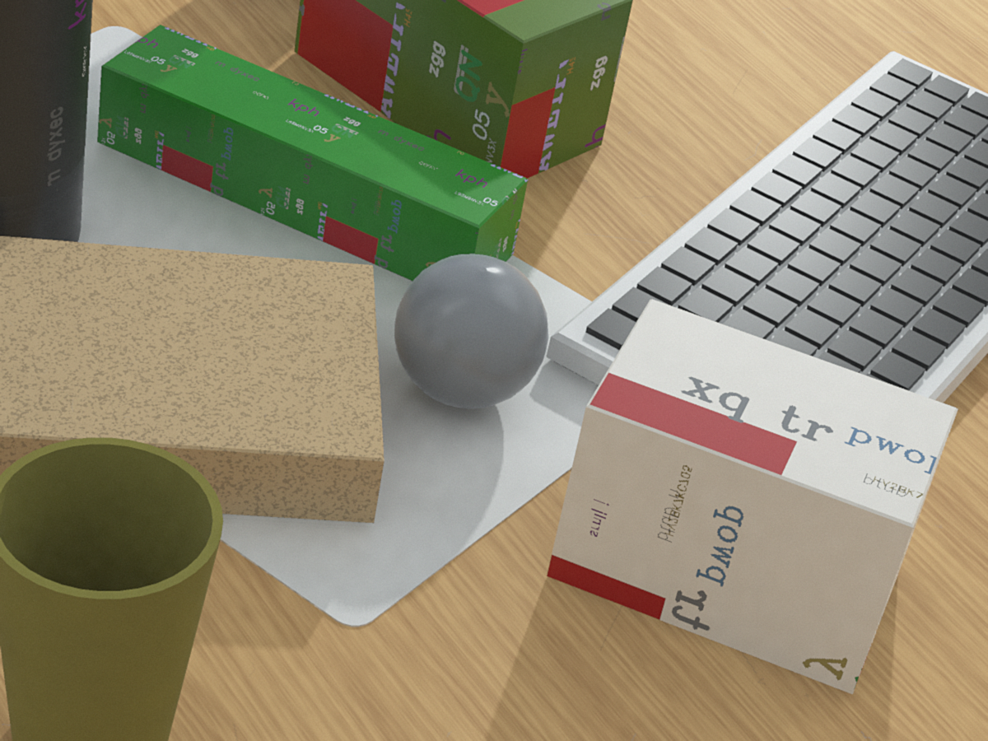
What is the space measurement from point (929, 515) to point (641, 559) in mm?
136

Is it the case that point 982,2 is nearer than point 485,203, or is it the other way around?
point 485,203

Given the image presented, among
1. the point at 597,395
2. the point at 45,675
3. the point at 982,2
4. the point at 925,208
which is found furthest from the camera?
the point at 982,2

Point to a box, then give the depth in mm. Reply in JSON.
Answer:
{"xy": [304, 156], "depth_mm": 912}

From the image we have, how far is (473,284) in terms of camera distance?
0.831 metres

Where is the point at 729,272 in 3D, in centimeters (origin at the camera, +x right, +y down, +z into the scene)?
(9.4, -3.9, 92.8)

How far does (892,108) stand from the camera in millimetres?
1048

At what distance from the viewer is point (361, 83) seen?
1.014m

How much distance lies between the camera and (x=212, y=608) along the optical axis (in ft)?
2.514

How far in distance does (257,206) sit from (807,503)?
29.7cm

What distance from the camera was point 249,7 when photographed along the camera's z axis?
3.490 ft

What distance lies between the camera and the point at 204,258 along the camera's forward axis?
2.824 feet

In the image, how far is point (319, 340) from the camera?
834 millimetres

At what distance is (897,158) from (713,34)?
13.3 centimetres

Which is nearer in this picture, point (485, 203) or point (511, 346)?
point (511, 346)

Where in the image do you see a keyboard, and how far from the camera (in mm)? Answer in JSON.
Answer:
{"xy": [836, 242], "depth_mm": 957}

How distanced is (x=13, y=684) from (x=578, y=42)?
0.404m

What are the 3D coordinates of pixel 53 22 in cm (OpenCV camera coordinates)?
(-15.5, -12.3, 82.0)

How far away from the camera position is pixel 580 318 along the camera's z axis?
0.895 meters
